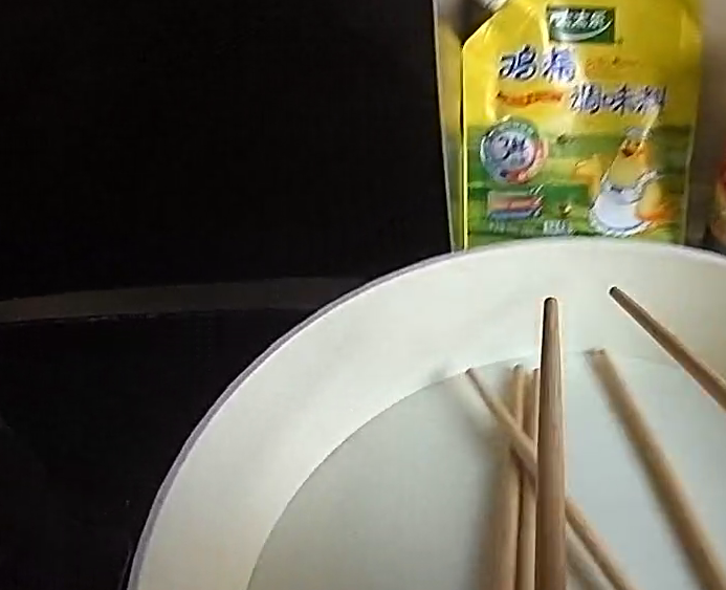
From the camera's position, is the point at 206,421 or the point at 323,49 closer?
the point at 206,421

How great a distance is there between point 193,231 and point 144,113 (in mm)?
78

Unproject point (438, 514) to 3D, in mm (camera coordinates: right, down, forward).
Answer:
(27, 81, 228)

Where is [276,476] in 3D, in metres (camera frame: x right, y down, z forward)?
(-0.035, 0.066, 0.237)

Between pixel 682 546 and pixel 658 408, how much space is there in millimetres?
65

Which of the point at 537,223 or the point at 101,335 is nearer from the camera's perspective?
the point at 537,223

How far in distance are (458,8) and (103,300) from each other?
282mm

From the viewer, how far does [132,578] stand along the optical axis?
0.561 ft

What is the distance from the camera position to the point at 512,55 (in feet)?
1.046

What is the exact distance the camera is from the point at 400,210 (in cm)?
32.6

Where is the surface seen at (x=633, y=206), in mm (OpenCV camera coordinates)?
(143, -53, 330)

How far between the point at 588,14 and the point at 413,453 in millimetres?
240

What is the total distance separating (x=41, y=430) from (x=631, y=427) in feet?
1.058

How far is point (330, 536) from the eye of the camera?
0.230 metres

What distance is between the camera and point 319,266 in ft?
1.180

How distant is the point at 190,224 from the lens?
0.364 meters

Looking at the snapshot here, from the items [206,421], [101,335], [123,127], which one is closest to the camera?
[206,421]

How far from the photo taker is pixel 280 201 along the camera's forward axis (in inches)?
13.35

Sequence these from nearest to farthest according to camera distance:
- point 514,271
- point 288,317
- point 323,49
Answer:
point 514,271 < point 323,49 < point 288,317

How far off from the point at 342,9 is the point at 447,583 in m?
0.236

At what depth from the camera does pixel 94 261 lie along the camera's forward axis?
0.401 meters

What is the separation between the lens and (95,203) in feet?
1.213
